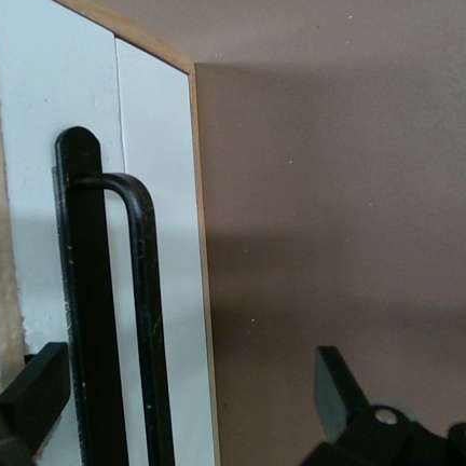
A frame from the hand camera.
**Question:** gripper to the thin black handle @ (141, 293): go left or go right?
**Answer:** Left

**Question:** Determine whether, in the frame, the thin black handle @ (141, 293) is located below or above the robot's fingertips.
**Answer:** Above

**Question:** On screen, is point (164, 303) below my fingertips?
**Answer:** No

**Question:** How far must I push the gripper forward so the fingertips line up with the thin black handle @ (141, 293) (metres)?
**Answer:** 0.008 metres

